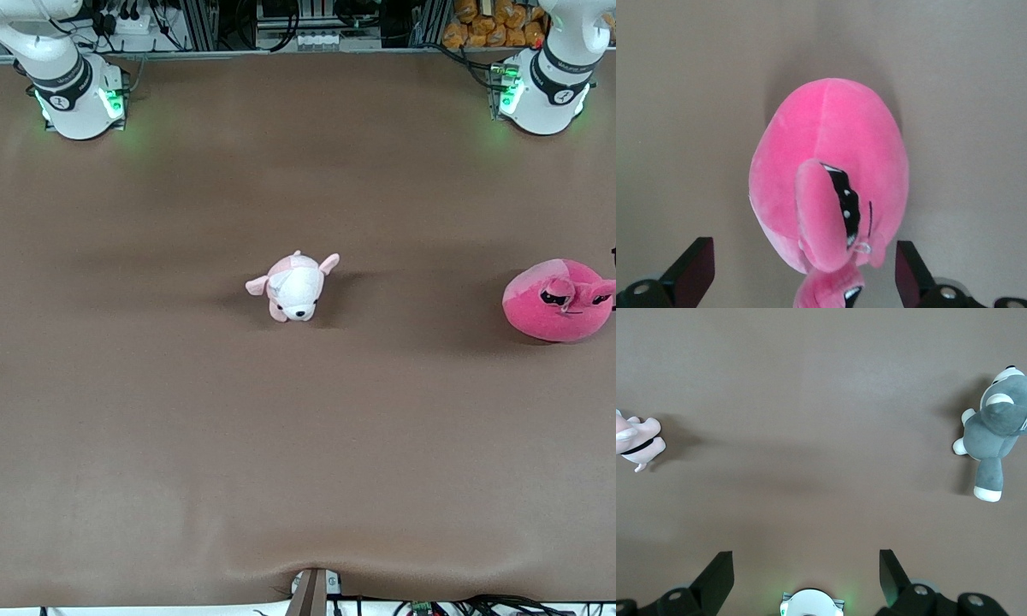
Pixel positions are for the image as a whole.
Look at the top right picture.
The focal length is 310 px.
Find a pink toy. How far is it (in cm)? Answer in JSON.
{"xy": [826, 187], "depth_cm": 16.1}
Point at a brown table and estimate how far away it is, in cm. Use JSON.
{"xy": [663, 68], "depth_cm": 37.5}
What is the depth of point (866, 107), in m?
0.221
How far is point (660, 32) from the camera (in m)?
0.365
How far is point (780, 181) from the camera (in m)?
0.212
